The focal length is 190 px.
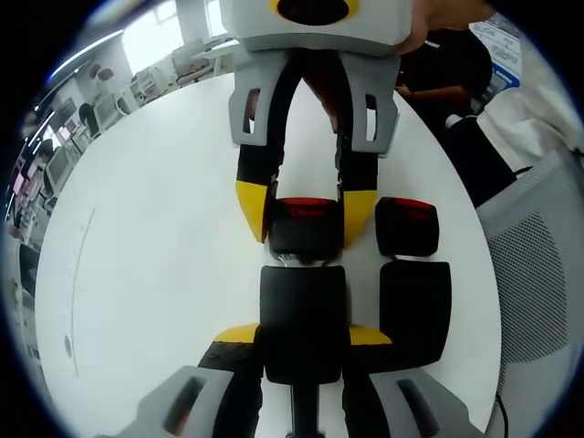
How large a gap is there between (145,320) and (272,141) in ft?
0.614

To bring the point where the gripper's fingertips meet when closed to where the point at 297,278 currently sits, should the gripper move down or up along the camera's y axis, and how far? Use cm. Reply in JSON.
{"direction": "up", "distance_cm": 3.3}

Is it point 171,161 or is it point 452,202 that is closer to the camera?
point 452,202

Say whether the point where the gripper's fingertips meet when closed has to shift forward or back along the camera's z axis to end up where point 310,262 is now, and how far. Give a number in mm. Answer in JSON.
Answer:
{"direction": "forward", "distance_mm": 27}

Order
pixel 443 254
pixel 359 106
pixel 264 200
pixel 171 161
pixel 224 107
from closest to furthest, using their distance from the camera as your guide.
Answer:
pixel 359 106
pixel 264 200
pixel 443 254
pixel 171 161
pixel 224 107

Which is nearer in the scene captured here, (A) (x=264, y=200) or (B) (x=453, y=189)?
(A) (x=264, y=200)

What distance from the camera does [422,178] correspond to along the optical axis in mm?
189

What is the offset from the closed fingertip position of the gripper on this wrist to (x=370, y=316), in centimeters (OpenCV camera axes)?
(5.0, 0.4, 1.5)

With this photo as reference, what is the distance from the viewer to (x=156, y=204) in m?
0.178

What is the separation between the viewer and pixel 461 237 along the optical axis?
0.156 metres

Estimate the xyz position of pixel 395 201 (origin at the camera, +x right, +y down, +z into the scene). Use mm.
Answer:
(73, -24, 133)

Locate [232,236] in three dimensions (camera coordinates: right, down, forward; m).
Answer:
(-0.058, 0.003, 0.160)

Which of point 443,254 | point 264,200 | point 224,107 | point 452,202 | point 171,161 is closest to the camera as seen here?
point 264,200

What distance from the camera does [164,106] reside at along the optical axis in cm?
31.3

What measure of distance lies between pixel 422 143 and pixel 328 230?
22.3 centimetres

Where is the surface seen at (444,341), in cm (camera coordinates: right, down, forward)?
(10.8, 8.1, 9.6)

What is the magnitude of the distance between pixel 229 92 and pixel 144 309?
1.282 ft

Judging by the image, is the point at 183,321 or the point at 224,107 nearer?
the point at 183,321

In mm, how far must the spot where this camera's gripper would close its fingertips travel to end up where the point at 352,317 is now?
39

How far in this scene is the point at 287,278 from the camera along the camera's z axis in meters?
0.107

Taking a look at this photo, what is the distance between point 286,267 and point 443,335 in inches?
4.89

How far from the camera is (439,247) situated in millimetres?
152

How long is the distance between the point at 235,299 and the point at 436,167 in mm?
275

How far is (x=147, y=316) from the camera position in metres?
0.126

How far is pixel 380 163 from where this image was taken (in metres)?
0.196

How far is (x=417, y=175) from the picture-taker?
190 mm
